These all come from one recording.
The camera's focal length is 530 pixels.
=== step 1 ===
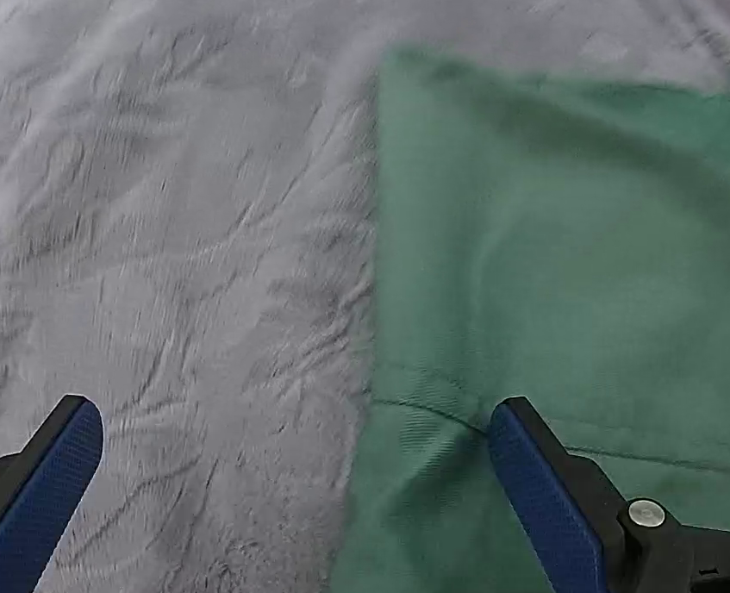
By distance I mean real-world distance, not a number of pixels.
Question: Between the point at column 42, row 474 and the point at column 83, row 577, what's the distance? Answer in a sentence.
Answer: The distance is about 5.0 centimeters.

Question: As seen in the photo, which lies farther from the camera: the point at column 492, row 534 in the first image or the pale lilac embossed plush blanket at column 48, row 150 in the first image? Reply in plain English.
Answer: The pale lilac embossed plush blanket at column 48, row 150 in the first image, I'd say.

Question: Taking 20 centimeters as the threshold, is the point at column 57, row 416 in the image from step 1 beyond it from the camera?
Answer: No

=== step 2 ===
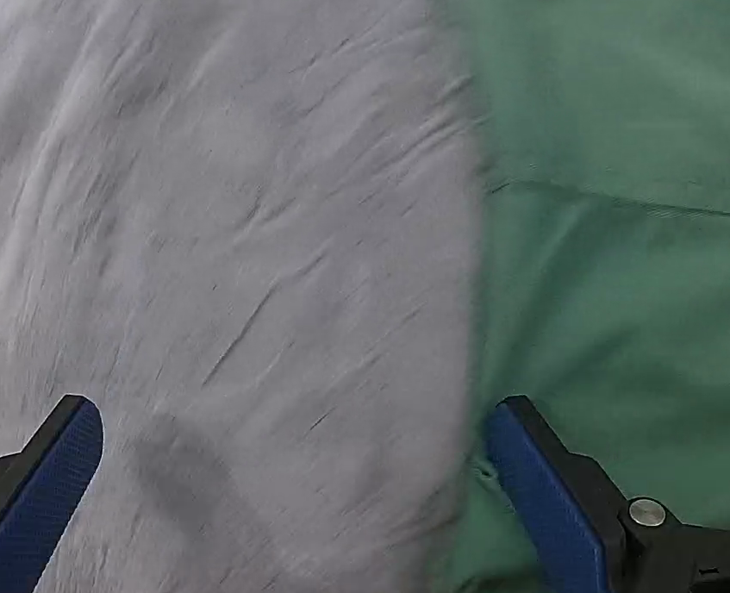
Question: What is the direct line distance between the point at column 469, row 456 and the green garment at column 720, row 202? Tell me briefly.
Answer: Roughly 10.3 centimeters.

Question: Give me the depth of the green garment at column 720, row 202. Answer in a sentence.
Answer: The green garment at column 720, row 202 sits about 13.1 centimeters away.

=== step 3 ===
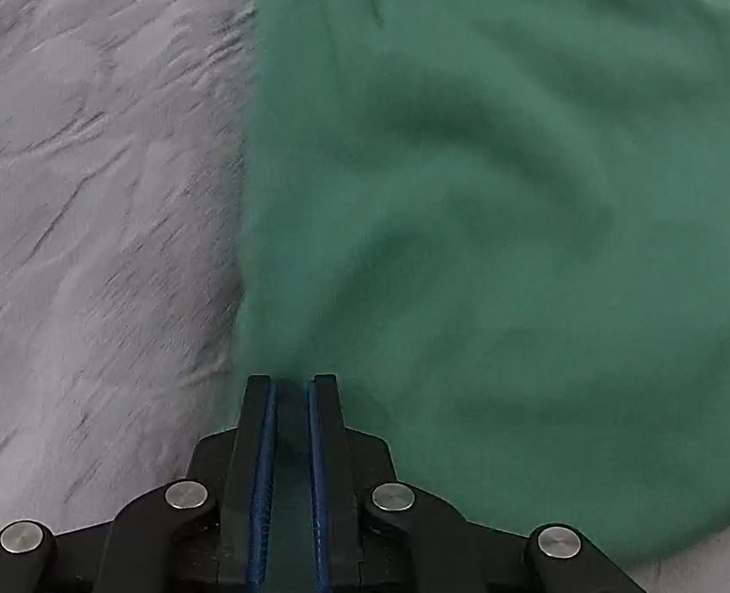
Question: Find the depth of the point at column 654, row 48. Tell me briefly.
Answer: 17.3 centimeters, roughly.

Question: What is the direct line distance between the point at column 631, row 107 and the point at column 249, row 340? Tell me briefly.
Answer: About 15.1 centimeters.

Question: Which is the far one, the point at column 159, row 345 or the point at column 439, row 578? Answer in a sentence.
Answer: The point at column 159, row 345 is farther.

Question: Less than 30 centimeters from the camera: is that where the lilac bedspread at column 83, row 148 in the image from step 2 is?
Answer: Yes

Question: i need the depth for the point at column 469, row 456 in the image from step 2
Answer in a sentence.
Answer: The camera is 11.4 centimeters from the point at column 469, row 456 in the image from step 2.

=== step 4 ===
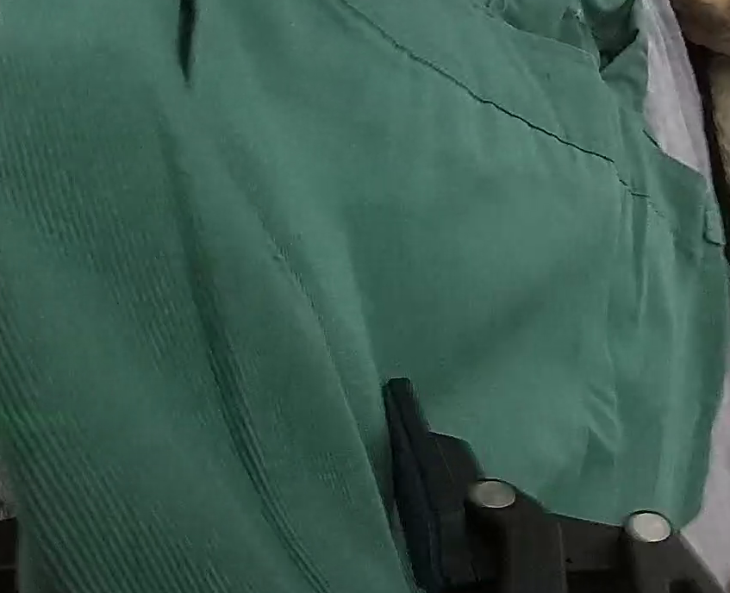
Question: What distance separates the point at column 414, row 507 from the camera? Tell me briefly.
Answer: Approximately 7.9 centimeters.

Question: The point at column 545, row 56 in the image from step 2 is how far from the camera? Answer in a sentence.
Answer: That's 13.7 centimeters.

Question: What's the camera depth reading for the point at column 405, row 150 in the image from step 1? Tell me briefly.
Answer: Depth: 14.9 centimeters.

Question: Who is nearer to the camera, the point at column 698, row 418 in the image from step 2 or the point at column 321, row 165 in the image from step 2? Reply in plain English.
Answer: Should be the point at column 698, row 418 in the image from step 2.

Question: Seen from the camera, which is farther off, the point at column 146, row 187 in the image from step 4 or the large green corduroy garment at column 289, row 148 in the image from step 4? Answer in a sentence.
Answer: I think the large green corduroy garment at column 289, row 148 in the image from step 4.

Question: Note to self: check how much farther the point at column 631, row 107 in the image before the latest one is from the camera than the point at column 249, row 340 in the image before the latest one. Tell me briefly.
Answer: 3.8 centimeters farther.

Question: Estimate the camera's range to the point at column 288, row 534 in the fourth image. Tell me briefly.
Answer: Roughly 7.2 centimeters from the viewpoint.

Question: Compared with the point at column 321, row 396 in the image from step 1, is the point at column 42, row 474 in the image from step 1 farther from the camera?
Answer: No

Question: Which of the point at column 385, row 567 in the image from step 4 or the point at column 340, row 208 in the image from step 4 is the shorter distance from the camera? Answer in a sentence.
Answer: Pretty sure it's the point at column 385, row 567 in the image from step 4.

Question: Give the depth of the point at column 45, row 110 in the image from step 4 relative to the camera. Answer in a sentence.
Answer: It's about 6.3 centimeters away.

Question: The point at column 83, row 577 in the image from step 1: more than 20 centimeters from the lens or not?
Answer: No

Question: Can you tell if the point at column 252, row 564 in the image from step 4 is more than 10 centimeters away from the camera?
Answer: No

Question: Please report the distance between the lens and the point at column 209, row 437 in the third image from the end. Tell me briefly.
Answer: Roughly 11.9 centimeters from the viewpoint.

